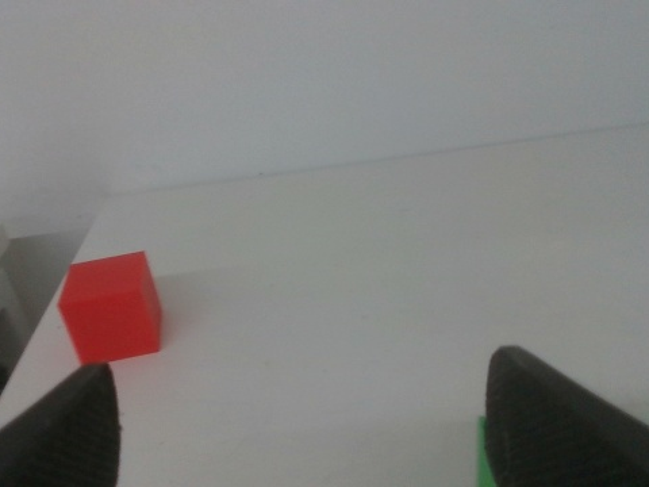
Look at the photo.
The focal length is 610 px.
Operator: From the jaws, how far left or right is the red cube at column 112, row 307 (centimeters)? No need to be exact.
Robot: It's 12 cm left.
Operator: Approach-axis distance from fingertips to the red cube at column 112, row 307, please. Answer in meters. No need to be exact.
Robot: 0.26 m or so.
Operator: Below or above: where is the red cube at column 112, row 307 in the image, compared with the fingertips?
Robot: The red cube at column 112, row 307 appears above the fingertips in the image.
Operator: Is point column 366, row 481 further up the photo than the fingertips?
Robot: No.
